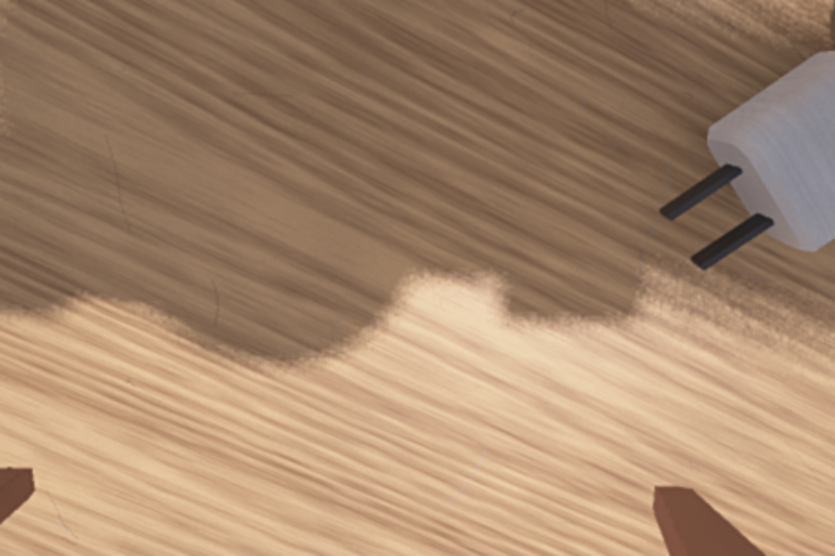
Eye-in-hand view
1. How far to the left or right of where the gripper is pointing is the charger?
Looks like 3 inches right.
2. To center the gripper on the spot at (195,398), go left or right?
Left, judging by the image.
